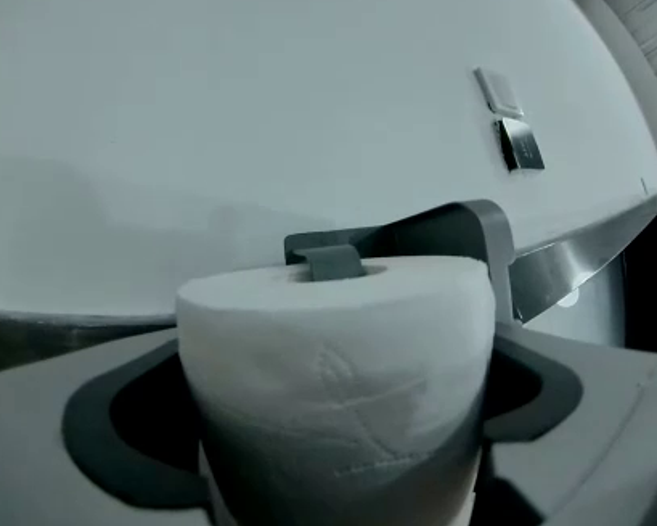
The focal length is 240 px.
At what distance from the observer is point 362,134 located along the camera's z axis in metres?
0.225

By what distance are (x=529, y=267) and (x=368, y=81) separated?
28.6 cm

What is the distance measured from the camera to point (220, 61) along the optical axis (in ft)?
0.594

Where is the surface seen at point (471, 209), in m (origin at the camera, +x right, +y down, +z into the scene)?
(0.063, -0.021, 0.094)

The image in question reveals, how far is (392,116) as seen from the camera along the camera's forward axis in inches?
9.26

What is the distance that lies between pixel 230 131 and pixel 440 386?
232mm

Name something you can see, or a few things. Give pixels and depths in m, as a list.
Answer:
- toilet paper roll (338, 415): 0.071 m

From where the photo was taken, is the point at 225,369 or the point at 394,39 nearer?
the point at 225,369

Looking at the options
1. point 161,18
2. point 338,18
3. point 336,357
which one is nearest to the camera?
point 336,357

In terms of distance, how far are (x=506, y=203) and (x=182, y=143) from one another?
1.302ft

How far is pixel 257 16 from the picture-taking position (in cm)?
18.7

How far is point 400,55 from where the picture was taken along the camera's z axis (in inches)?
9.40

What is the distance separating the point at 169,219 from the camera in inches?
7.06

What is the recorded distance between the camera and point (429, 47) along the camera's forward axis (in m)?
0.253

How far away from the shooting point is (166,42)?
0.162 meters

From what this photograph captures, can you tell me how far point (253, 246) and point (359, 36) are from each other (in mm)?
294

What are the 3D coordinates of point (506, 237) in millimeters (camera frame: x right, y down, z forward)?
(79, -8, 92)

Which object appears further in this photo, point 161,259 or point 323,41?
point 323,41
